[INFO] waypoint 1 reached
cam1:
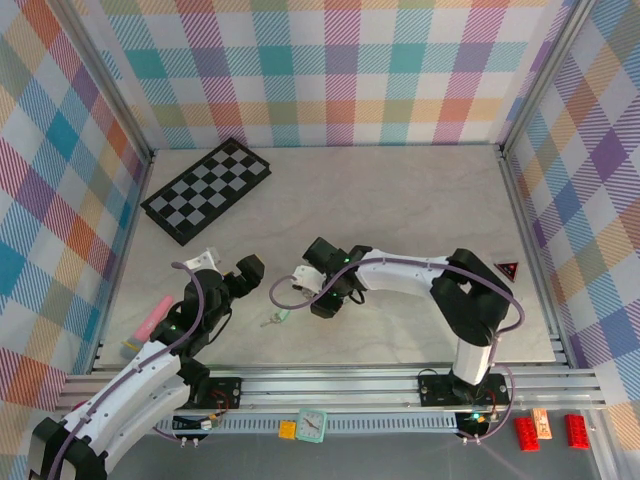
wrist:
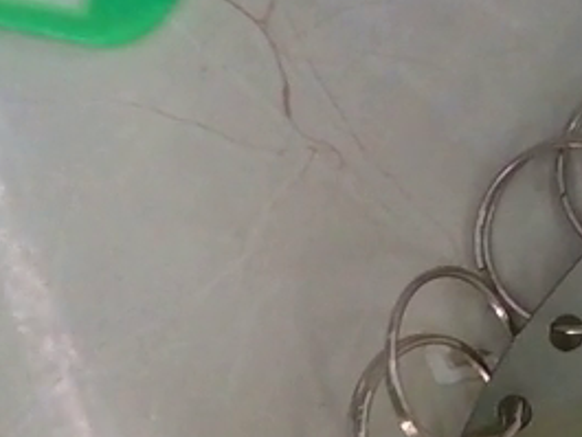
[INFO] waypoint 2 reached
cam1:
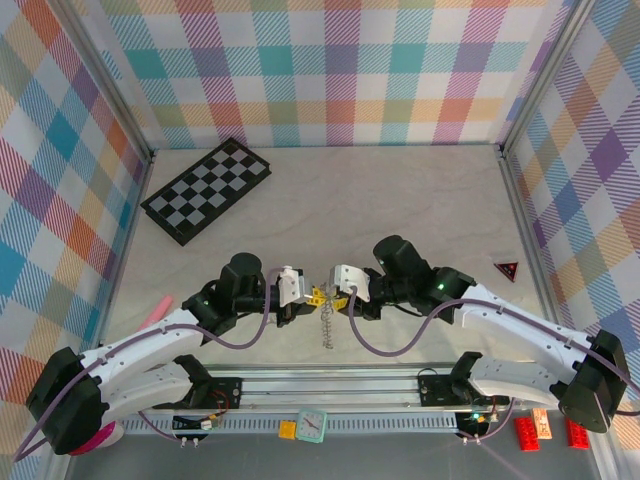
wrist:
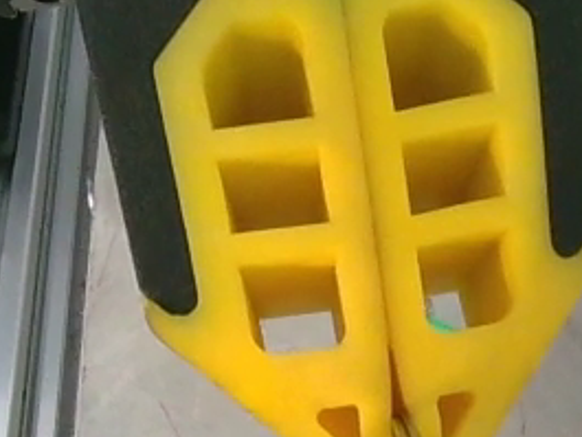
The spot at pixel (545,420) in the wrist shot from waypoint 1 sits 4.1 inches from the camera.
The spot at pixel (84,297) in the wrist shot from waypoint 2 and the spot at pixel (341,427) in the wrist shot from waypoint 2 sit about 9.4 inches from each other.
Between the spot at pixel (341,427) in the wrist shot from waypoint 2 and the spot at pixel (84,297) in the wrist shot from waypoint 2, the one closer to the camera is the spot at pixel (341,427) in the wrist shot from waypoint 2.
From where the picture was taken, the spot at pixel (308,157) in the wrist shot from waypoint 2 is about 3.7 inches away.
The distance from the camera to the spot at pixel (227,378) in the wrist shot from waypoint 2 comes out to 3.7 inches.
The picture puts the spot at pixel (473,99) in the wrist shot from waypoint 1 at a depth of 4.2 inches.
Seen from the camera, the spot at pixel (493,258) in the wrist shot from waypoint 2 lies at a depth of 3.9 inches.
